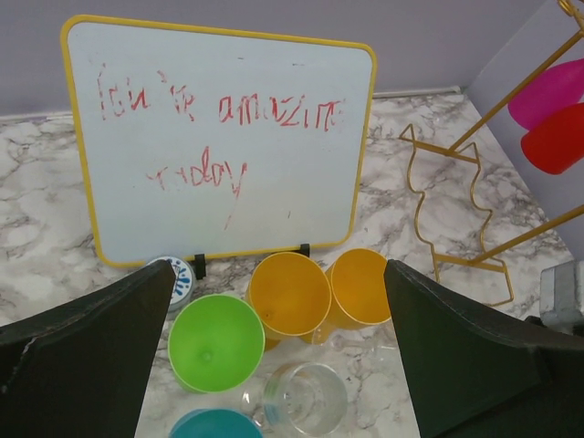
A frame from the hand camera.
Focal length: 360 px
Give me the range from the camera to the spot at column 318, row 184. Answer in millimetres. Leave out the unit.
497
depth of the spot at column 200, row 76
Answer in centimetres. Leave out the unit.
39
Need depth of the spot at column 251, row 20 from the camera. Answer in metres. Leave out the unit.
0.53
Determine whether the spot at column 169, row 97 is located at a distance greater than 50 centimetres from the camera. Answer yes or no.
No
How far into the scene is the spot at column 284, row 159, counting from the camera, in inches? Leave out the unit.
18
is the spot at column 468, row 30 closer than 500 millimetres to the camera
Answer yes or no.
No
